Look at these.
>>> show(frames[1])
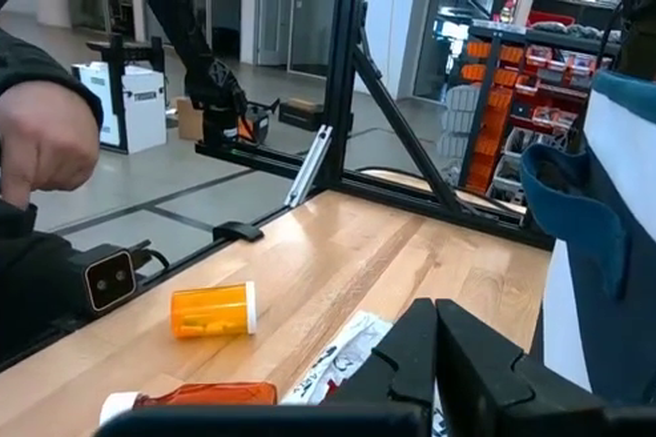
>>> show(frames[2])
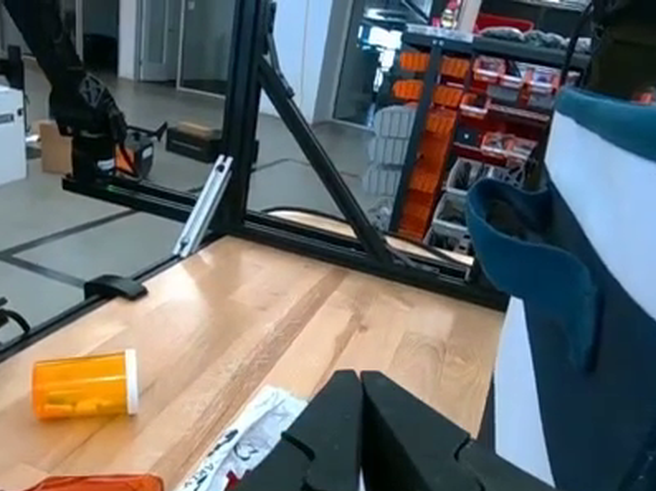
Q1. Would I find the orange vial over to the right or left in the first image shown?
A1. Left.

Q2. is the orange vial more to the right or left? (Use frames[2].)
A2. Left.

